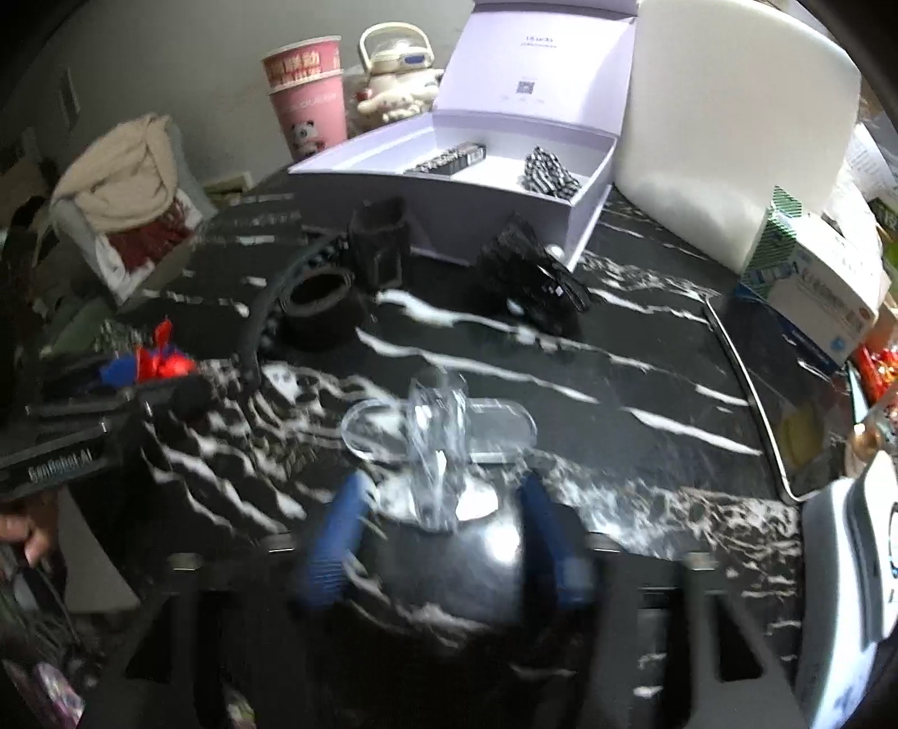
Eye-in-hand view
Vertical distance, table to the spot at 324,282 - 2.1 centimeters
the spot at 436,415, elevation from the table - 1.9 centimeters
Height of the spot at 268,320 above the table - 1.6 centimeters
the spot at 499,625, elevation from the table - 0.0 centimeters
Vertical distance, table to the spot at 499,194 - 5.5 centimeters
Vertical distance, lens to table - 12.9 centimeters
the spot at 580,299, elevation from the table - 2.1 centimeters
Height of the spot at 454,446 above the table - 1.5 centimeters
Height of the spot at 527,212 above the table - 4.8 centimeters
